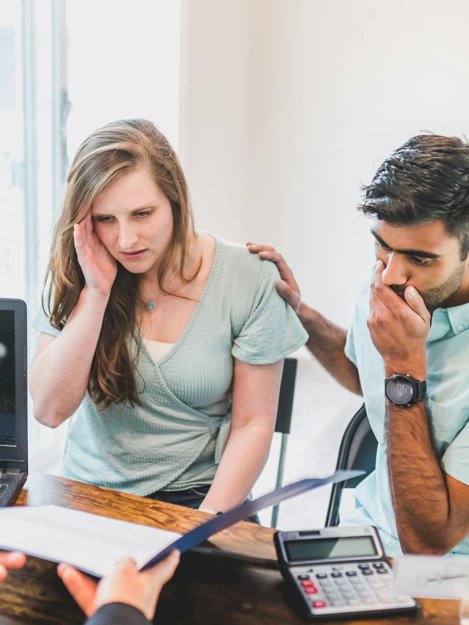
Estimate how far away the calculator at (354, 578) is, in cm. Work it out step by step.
Edges: (275, 533), (416, 610)
Actual span ≈ 20.3 cm
Apparent span = √((416 − 275)² + (610 − 533)²) = 161 px
Focal length ≈ 820 px
Depth = focal length × actual span ÷ apparent span = 820 × 20.3 ÷ 161 = 103.4 cm
